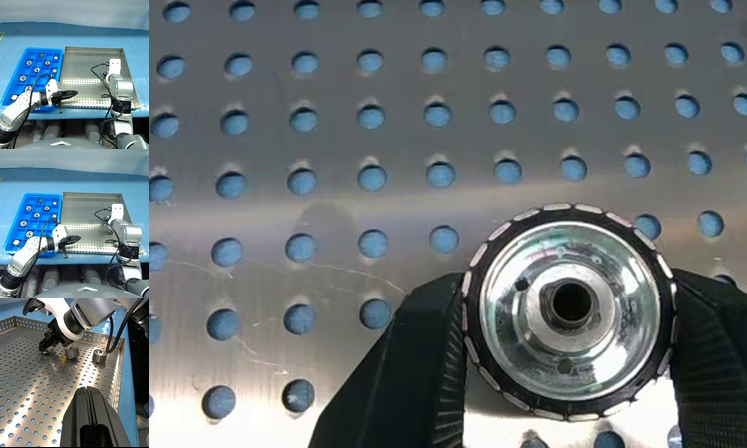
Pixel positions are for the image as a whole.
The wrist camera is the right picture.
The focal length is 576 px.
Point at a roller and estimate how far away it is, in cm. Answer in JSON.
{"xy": [570, 308], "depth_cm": 9.4}
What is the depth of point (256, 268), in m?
0.133
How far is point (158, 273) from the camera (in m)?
0.132
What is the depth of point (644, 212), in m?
0.149
